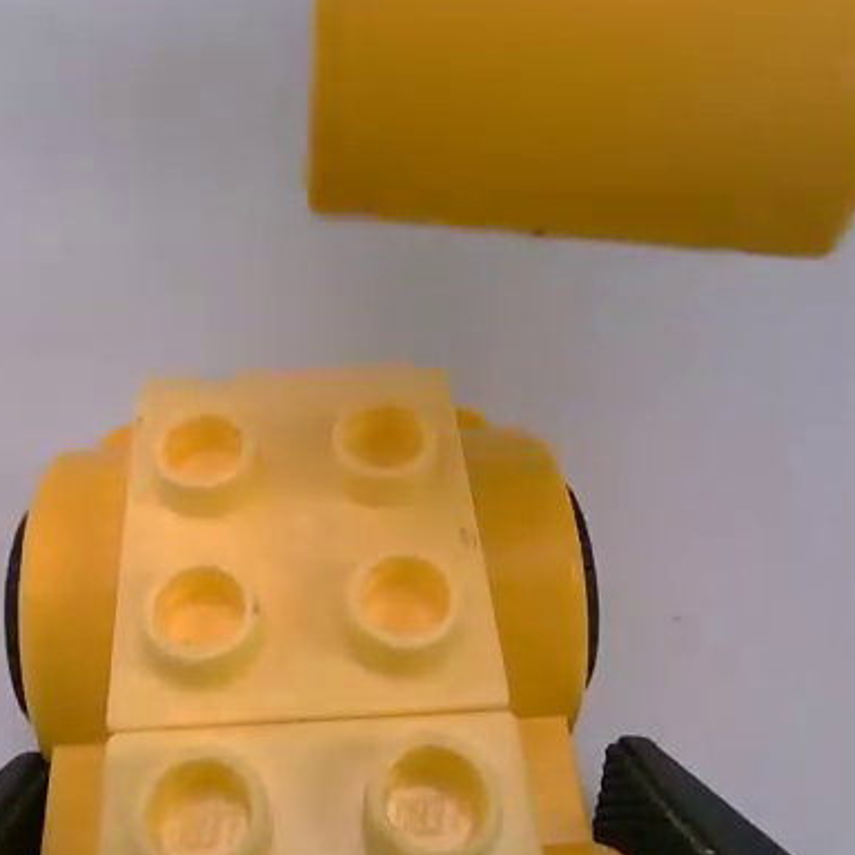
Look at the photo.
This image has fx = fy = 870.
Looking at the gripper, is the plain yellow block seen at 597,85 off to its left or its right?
right
